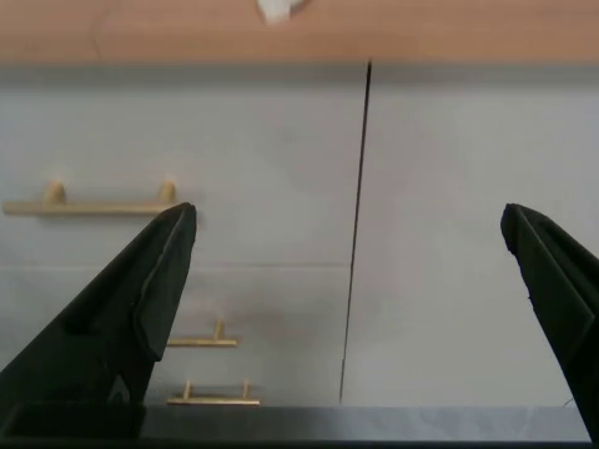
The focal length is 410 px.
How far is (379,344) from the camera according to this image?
669 millimetres

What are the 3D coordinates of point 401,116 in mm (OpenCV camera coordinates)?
(81, -86, 320)

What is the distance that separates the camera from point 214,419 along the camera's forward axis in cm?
83.2

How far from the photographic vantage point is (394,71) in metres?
0.288

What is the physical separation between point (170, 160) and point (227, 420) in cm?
66.0

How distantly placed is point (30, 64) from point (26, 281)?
330 mm

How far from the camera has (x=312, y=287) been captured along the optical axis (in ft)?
1.753

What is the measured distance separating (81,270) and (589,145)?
541mm

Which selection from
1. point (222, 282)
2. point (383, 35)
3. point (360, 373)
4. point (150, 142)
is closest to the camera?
point (383, 35)

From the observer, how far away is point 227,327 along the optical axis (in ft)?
2.006

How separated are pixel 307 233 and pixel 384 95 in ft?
0.611

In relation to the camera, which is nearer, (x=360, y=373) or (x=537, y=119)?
(x=537, y=119)

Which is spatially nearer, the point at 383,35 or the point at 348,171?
the point at 383,35

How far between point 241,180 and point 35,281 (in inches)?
12.69

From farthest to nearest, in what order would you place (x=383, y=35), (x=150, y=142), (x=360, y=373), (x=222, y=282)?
(x=360, y=373) > (x=222, y=282) > (x=150, y=142) > (x=383, y=35)

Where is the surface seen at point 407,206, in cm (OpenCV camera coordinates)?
(11.0, -1.8, 41.0)

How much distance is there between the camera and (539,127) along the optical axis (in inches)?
12.51

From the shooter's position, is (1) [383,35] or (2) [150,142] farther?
(2) [150,142]

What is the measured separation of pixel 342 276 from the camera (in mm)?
513

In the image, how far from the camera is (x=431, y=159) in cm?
35.7

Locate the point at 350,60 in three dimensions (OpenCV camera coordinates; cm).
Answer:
(3.3, -10.7, 26.3)

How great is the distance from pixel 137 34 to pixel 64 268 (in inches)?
13.49

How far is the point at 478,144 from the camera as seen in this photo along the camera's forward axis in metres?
0.338
